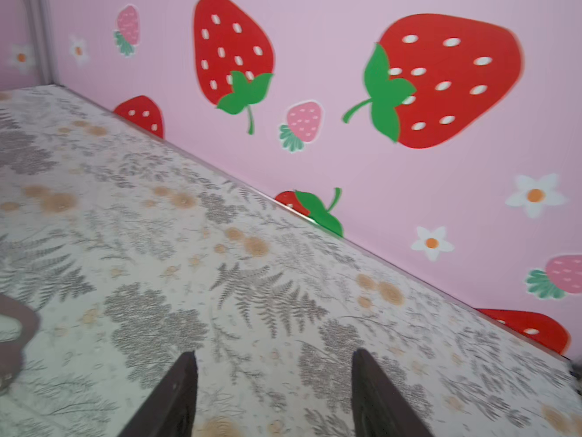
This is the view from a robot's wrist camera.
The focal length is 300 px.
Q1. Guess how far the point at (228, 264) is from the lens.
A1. 41.7 cm.

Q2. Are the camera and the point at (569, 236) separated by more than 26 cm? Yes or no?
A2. Yes.

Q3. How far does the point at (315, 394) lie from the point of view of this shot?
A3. 32.4 cm.

